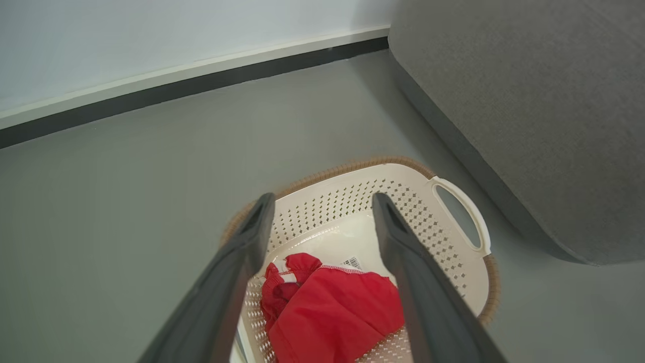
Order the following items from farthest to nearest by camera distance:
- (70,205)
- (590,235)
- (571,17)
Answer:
(70,205) > (590,235) > (571,17)

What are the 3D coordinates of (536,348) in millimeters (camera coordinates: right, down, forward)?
(356, 264, 387)

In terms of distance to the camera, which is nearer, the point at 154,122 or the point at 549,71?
the point at 549,71

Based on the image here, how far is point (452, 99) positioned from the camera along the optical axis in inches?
16.19

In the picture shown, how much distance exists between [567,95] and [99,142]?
740 millimetres

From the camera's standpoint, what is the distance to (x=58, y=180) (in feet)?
1.296

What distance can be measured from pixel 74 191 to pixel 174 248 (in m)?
0.209

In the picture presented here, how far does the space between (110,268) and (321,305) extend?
1.085ft

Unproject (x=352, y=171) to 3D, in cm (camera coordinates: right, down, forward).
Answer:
(3.9, -2.8, 33.4)

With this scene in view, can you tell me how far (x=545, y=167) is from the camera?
32.4 cm

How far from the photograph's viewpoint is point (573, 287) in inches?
17.35

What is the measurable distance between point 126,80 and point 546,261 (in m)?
0.870

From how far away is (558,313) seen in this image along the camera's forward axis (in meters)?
0.418

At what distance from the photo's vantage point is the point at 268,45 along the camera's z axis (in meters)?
0.508

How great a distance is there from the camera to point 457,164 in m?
0.528

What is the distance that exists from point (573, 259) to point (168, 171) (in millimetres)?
684

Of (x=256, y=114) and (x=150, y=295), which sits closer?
(x=150, y=295)

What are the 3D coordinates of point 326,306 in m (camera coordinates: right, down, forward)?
(0.001, 0.140, 0.295)

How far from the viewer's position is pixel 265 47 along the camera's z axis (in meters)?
0.508

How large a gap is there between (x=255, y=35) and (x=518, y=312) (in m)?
0.716

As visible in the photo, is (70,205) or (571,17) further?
(70,205)

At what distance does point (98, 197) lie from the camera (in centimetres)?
39.6

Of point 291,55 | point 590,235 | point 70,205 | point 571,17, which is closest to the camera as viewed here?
point 571,17
